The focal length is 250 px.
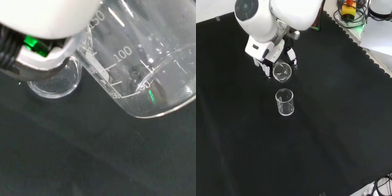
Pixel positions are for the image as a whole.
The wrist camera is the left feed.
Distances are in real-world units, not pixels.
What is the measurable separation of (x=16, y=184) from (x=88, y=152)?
78 mm

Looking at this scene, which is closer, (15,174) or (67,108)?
(15,174)

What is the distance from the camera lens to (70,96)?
29.0 cm

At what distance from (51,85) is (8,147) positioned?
0.266ft

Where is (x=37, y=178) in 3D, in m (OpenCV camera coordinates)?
(-0.061, 0.082, 0.256)

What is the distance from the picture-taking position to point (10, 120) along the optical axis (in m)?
0.273

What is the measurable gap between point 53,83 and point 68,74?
2.1cm

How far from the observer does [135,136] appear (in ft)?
0.923

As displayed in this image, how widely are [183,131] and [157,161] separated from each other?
1.89 inches

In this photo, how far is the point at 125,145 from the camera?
10.88 inches

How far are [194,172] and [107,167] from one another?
0.095 m

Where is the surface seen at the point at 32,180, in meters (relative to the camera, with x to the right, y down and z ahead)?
(-0.066, 0.084, 0.254)

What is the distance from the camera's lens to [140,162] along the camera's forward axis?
0.271m

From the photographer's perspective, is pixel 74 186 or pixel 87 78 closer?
pixel 74 186

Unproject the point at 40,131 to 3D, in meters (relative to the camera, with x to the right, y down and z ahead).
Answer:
(-0.063, 0.036, 0.273)

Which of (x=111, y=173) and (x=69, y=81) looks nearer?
(x=111, y=173)

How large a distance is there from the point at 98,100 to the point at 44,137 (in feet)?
0.245

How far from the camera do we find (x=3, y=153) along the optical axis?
261 mm

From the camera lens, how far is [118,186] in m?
0.261

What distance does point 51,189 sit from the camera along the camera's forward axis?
9.96 inches

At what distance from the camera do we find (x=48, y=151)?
266 mm
